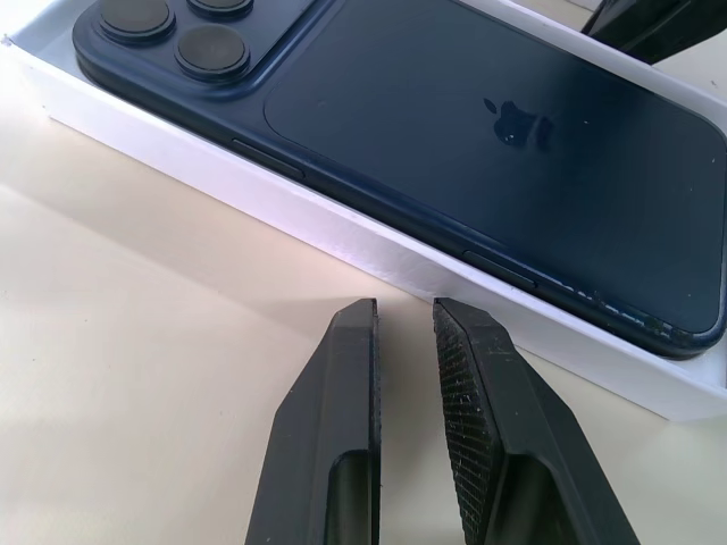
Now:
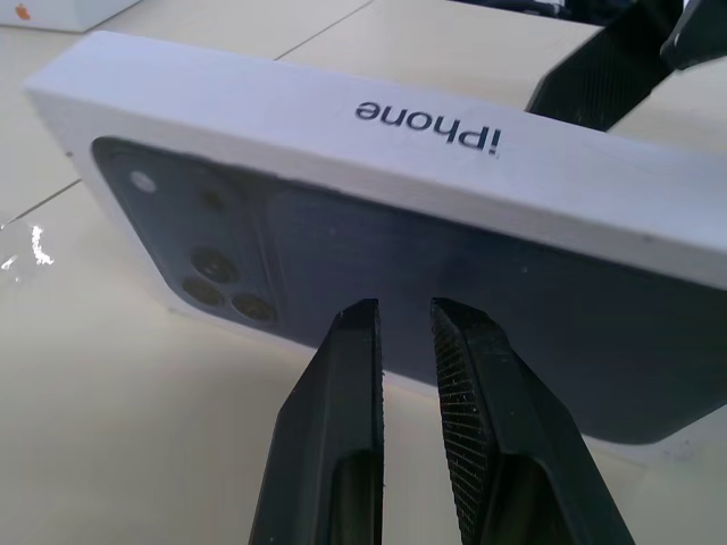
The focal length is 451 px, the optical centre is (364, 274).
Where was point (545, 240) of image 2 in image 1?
moved
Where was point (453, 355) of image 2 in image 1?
on the gripper
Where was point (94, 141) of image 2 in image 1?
out of view
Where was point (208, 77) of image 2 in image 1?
out of view
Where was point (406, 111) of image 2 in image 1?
out of view
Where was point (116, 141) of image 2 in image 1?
out of view
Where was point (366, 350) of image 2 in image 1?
on the gripper
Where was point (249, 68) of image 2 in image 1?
out of view
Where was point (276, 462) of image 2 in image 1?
on the gripper
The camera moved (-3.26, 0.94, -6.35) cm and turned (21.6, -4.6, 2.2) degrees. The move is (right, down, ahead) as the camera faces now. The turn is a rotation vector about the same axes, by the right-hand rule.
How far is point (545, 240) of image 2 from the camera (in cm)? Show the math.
In image 1: it moved, so can't triangulate
Depth by eye ≈ 8.0 cm
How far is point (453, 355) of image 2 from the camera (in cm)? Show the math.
In image 1: it moves with the camera, so can't triangulate
Depth by eye ≈ 7.6 cm
